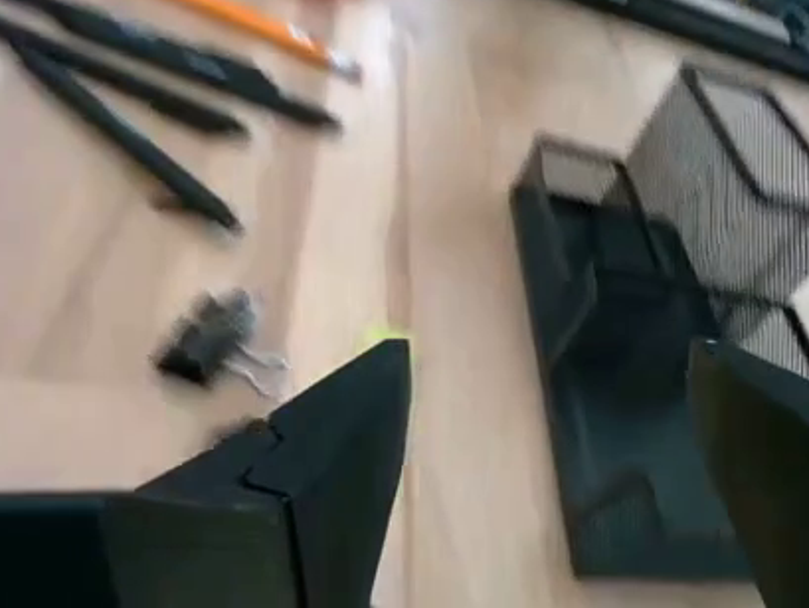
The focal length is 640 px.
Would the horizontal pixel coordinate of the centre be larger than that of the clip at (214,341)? yes
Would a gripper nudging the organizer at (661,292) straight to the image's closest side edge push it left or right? right
